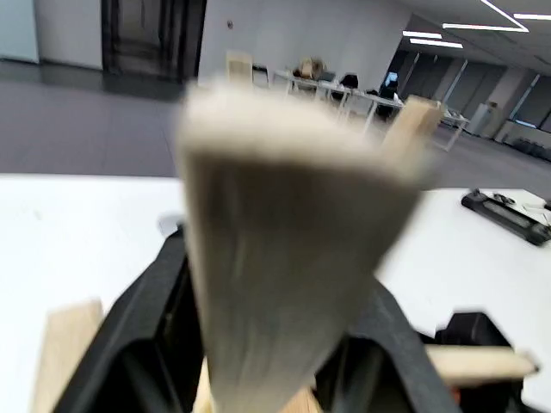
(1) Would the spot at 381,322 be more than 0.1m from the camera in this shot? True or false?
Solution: False
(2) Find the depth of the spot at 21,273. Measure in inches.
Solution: 10.0in
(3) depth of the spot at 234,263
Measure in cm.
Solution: 4.9cm
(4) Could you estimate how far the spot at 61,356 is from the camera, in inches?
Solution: 7.4in
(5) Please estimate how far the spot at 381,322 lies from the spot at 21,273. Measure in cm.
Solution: 33.5cm
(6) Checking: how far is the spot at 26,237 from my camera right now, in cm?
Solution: 29.0cm
